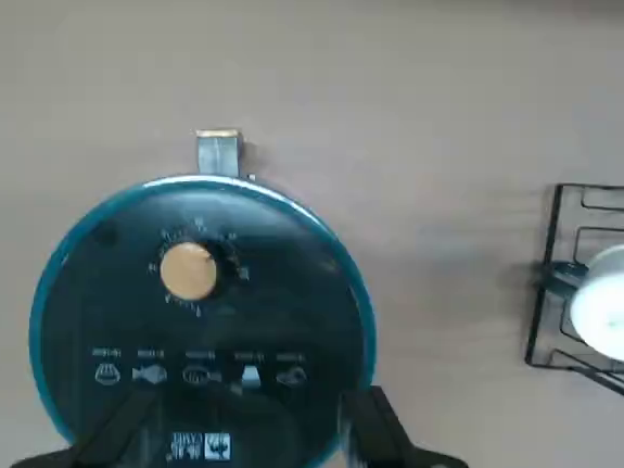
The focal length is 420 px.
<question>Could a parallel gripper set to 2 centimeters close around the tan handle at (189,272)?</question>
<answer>nope</answer>
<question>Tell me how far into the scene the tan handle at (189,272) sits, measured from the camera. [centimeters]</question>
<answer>22.3 centimeters</answer>
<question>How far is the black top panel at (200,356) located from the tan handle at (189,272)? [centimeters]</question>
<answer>5.8 centimeters</answer>
